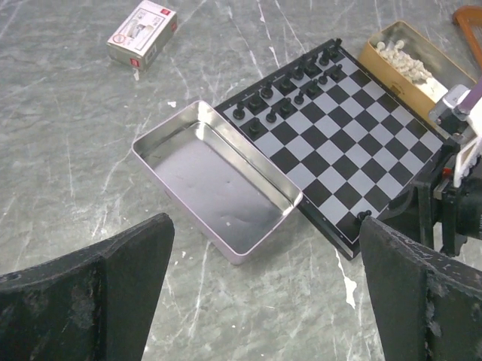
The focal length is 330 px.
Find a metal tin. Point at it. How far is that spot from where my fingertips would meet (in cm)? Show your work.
Where the fingertips would meet: pixel (265, 220), depth ≈ 14.9 cm
Metal tin: pixel (214, 173), depth ≈ 43.9 cm
Ahead = object depth − fingertip depth = 43.9 − 14.9 = 29.0 cm
Right of the fingertips ≈ -8.0 cm
Down from the fingertips ≈ -3.0 cm
Straight-line distance = √(ahead² + right² + down²) = √(29.0² + (-8.0)² + (-3.0)²) = 30.2 cm
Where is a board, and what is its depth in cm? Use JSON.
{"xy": [351, 144], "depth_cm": 49.2}
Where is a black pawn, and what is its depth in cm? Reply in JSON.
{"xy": [238, 113], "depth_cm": 46.8}
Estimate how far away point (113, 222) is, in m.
0.388
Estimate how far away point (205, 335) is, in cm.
35.8
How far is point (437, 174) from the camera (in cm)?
28.6
